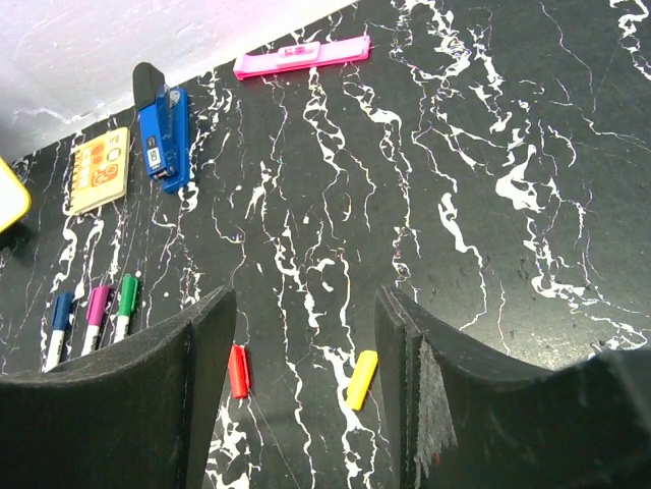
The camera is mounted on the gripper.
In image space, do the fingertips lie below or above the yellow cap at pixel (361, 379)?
above
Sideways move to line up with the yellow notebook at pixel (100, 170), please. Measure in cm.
26.0 centimeters left
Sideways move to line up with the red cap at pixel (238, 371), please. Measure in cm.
6.0 centimeters left
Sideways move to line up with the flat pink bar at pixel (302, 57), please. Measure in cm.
1.1 centimeters left
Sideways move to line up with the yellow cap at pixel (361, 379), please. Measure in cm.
3.3 centimeters right
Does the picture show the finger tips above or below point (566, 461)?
above
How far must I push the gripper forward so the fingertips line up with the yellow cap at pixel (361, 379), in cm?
~2.5 centimeters
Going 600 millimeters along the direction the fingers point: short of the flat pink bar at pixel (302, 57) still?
no
